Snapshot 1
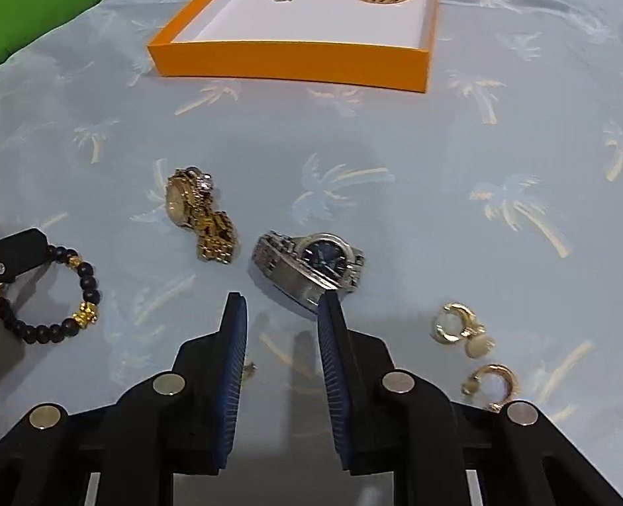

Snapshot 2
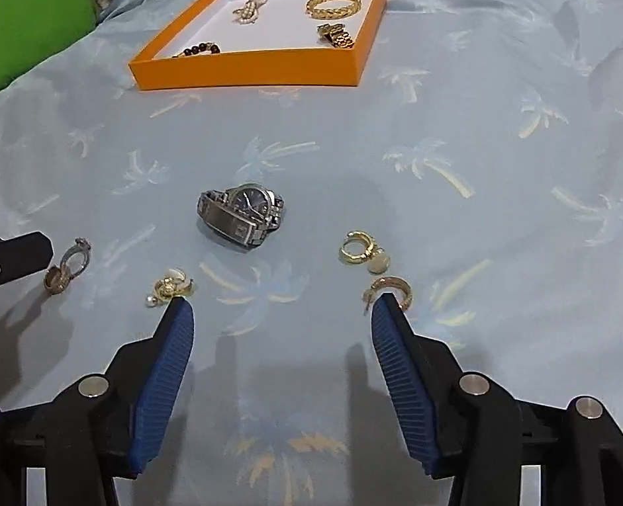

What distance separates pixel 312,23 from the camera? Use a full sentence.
Pixel 312,23 lies at roughly 0.350 m from the camera.

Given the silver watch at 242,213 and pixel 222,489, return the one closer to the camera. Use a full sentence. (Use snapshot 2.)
Between the silver watch at 242,213 and pixel 222,489, the one more in the foreground is pixel 222,489.

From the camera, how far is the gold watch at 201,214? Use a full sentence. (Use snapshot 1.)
The distance from the camera to the gold watch at 201,214 is 0.177 m.

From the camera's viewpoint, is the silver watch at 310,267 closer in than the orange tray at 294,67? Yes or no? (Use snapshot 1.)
yes

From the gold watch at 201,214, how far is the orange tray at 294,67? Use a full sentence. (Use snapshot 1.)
The orange tray at 294,67 lies at a distance from the gold watch at 201,214 of about 0.125 m.

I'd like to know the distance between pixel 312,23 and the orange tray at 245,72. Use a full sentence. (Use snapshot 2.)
distance from pixel 312,23 to the orange tray at 245,72 is roughly 0.118 m

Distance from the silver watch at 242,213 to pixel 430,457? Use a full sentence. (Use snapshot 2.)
As the crow flies, pixel 430,457 to the silver watch at 242,213 is 0.143 m.

